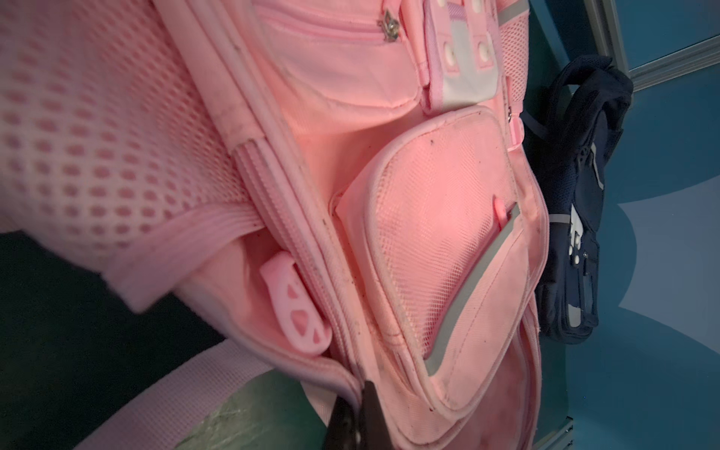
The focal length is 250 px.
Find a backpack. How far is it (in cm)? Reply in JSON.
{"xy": [581, 133], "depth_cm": 33.9}
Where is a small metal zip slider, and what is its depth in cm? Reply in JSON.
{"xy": [388, 24], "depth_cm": 12.2}
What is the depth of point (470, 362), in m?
0.147
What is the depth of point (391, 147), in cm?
10.8
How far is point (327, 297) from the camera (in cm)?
8.6
